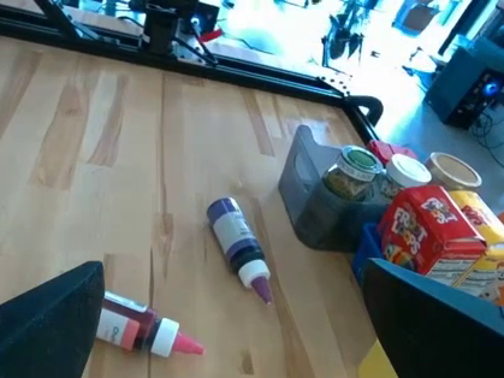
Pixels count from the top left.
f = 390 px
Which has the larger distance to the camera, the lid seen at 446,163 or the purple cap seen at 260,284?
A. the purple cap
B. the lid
B.
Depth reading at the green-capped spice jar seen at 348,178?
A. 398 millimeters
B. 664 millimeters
A.
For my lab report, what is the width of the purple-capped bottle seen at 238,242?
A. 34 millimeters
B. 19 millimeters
A.
